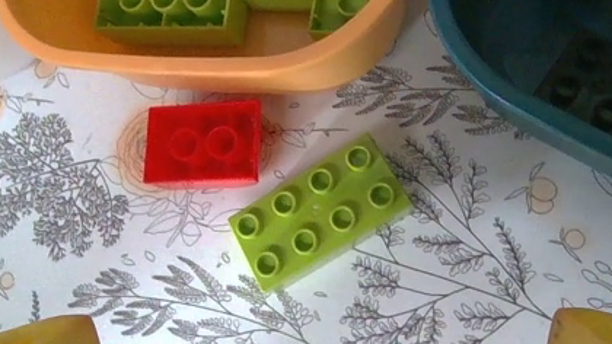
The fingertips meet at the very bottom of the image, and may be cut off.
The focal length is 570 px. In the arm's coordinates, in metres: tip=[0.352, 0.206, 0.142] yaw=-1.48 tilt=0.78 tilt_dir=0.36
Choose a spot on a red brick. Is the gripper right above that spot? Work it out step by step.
Red brick: at (200, 142)
Where the gripper would land: (408, 319)
Offset right in the image ≈ -0.075 m
Offset up in the image ≈ 0.068 m
Image right, in the arm's axes = (cos(yaw), sin(yaw)) = (cos(-1.48), sin(-1.48)) = (0.091, -0.996)
Image up, in the arm's axes = (-sin(yaw), cos(yaw)) = (0.996, 0.091)
Move = offset right · image right + offset up · image up = -0.075 · (0.091, -0.996) + 0.068 · (0.996, 0.091) = (0.061, 0.081) m
Goal = tip + move = (0.352, 0.206) + (0.061, 0.081) = (0.413, 0.287) m
Length of the move = √(0.061² + 0.081²) = 0.101 m
Lined up (within 0.02 m)? 0.101 ≥ 0.02, so no
